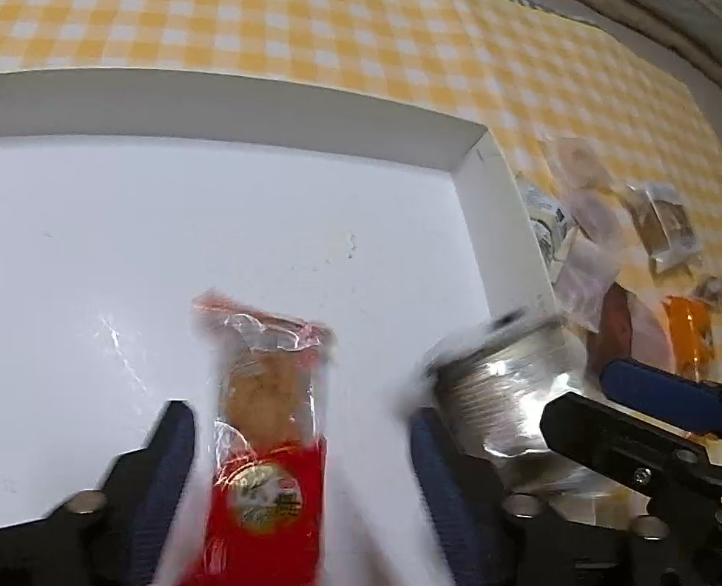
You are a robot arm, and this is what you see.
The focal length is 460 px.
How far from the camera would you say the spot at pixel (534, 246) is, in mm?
251 millimetres
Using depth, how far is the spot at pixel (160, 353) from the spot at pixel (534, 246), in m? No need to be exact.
0.20 metres
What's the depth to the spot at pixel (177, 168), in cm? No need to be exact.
23 centimetres
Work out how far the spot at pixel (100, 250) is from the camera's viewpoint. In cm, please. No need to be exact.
20 centimetres
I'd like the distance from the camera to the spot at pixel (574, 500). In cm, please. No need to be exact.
20 centimetres
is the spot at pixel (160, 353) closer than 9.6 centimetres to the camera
no
